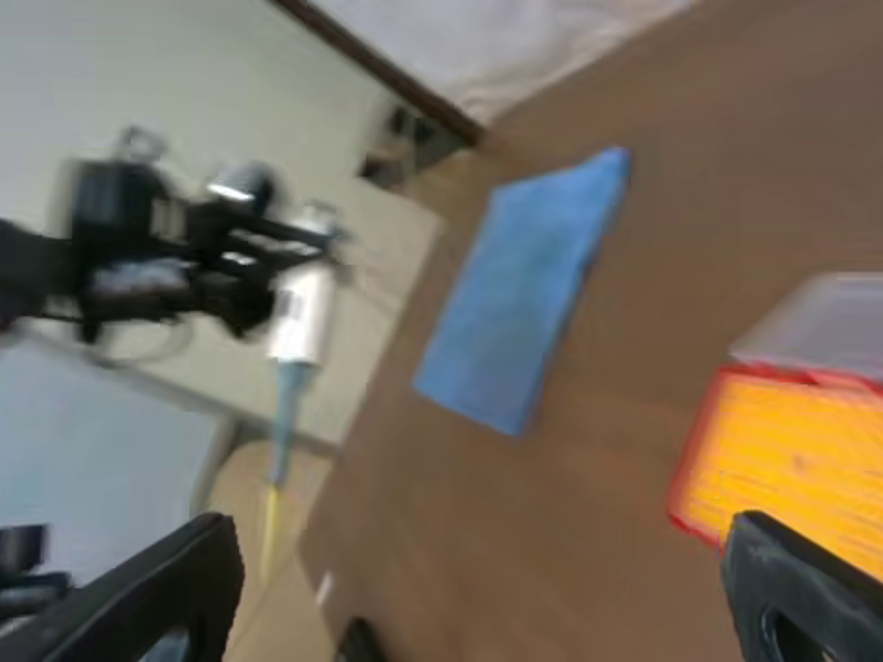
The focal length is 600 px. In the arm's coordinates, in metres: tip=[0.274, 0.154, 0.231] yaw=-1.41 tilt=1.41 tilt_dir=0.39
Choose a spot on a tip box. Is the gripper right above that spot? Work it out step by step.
Tip box: at (861, 488)
Where the gripper would land: right of the image
Offset right in the image ≈ -0.005 m
Offset up in the image ≈ 0.084 m
Image right, in the arm's axes = (cos(yaw), sin(yaw)) = (cos(-1.41), sin(-1.41)) = (0.160, -0.987)
Image up, in the arm's axes = (-sin(yaw), cos(yaw)) = (0.987, 0.160)
Move = offset right · image right + offset up · image up = -0.005 · (0.160, -0.987) + 0.084 · (0.987, 0.160) = (0.082, 0.018) m
Goal = tip + move = (0.274, 0.154) + (0.082, 0.018) = (0.356, 0.172) m
Distance to move = √(0.082² + 0.018²) = 0.084 m
Lined up (within 0.02 m)? 0.084 ≥ 0.02, so no
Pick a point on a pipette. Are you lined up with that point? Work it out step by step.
Pipette: at (302, 322)
Where the gripper would land: right of the image
Offset right in the image ≈ -0.248 m
Offset up in the image ≈ 0.272 m
Image right, in the arm's axes = (cos(yaw), sin(yaw)) = (cos(-1.41), sin(-1.41)) = (0.160, -0.987)
Image up, in the arm's axes = (-sin(yaw), cos(yaw)) = (0.987, 0.160)
Move = offset right · image right + offset up · image up = -0.248 · (0.160, -0.987) + 0.272 · (0.987, 0.160) = (0.229, 0.288) m
Goal = tip + move = (0.274, 0.154) + (0.229, 0.288) = (0.503, 0.442) m
Distance to move = √(0.229² + 0.288²) = 0.368 m
Lined up (within 0.02 m)? 0.368 ≥ 0.02, so no
